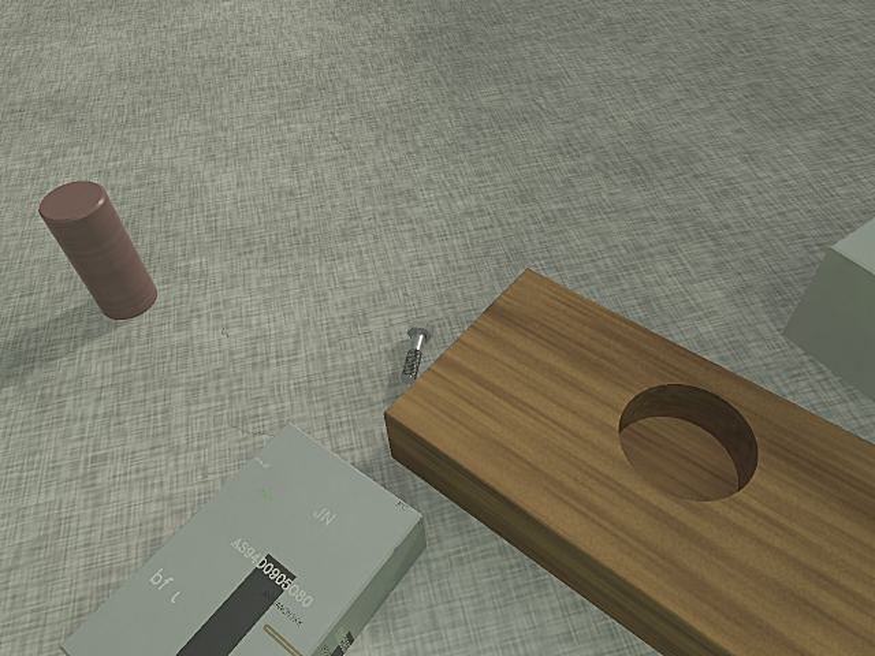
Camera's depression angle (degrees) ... 50
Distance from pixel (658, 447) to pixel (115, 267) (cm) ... 22
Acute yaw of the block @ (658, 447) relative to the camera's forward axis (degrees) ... 48
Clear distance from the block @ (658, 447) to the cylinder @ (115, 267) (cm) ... 13
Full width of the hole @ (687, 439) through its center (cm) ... 4
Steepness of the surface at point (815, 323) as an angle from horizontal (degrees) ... 90
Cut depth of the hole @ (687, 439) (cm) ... 2
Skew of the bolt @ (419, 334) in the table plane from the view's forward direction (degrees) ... 13
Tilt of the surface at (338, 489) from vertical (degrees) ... 90
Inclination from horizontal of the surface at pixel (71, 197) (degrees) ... 0
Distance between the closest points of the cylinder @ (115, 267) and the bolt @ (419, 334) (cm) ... 11
